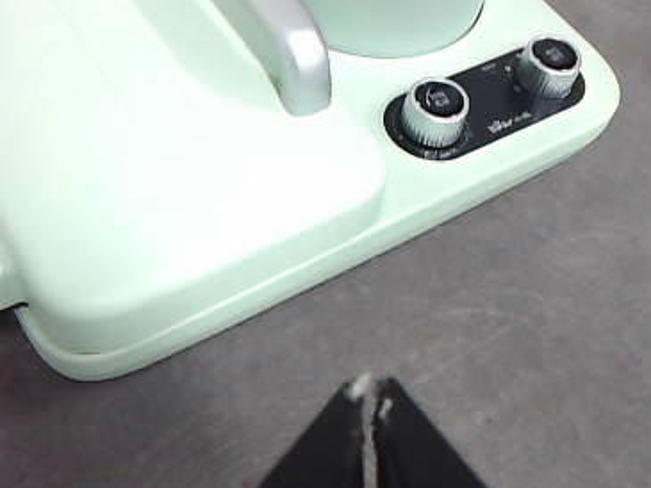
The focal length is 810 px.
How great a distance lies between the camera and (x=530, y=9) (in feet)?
1.61

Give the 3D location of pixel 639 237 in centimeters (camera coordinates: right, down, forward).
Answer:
(18.8, -0.4, 47.7)

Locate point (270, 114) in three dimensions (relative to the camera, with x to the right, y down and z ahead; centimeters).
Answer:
(-2.5, -6.0, 37.2)

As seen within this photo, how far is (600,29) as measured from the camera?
0.58m

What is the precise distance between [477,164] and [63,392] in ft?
0.75

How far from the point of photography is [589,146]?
513 millimetres

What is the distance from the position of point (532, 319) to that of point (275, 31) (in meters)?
0.21

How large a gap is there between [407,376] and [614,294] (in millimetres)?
135

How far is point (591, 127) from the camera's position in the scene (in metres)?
0.45

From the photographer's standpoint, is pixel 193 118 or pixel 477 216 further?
pixel 477 216

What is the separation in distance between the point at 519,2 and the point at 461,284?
18.7 cm

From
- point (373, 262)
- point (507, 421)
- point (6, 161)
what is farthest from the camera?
point (373, 262)

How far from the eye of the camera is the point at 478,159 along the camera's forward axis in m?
0.42

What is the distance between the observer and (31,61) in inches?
14.60

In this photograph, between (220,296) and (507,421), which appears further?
(507,421)

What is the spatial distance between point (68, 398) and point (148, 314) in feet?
0.27

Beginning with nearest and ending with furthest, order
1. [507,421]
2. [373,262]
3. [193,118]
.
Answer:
[193,118] < [507,421] < [373,262]

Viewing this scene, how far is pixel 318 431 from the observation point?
0.342 ft

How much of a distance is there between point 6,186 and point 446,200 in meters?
0.20

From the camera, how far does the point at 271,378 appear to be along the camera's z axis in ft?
1.31

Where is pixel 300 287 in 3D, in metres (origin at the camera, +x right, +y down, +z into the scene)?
(-0.012, 0.021, 0.398)

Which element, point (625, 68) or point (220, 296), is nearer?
point (220, 296)

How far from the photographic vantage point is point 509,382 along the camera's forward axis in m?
0.41
